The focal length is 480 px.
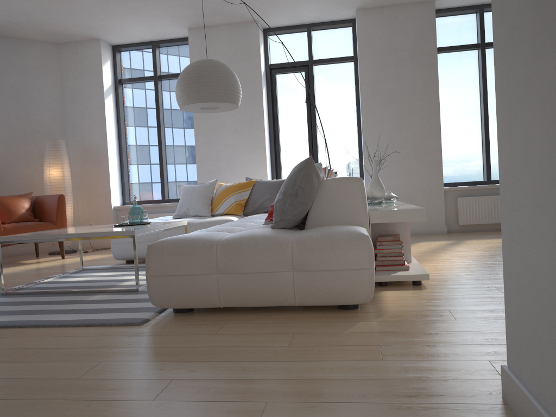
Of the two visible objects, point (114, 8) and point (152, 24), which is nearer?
point (114, 8)

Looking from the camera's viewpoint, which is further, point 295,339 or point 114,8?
point 114,8

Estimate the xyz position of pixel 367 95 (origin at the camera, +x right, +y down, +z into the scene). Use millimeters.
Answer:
(1182, -1489, 6334)

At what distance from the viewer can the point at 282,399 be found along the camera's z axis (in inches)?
59.3

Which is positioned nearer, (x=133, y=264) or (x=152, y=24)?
(x=133, y=264)

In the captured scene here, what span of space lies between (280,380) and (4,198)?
209 inches

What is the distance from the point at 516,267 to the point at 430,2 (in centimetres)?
577

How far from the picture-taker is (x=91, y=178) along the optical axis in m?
6.97

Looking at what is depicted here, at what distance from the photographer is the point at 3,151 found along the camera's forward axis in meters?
6.54

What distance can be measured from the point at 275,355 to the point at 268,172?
486 cm

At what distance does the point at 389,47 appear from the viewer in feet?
20.6

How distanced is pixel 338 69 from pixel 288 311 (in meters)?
4.98

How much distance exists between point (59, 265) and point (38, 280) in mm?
1134

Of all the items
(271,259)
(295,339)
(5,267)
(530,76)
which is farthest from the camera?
(5,267)

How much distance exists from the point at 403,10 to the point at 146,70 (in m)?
3.78

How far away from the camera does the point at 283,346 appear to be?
2.04 m

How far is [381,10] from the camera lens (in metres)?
6.26

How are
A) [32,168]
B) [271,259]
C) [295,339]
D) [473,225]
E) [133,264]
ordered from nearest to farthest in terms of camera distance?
[295,339], [271,259], [133,264], [473,225], [32,168]

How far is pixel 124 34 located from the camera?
6753mm

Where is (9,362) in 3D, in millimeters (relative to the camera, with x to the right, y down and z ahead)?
(-1127, 649, 2022)

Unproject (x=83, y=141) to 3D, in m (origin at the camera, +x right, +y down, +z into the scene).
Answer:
(-2.82, -0.96, 6.97)

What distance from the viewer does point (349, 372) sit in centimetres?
170

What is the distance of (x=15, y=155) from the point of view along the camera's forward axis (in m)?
6.62
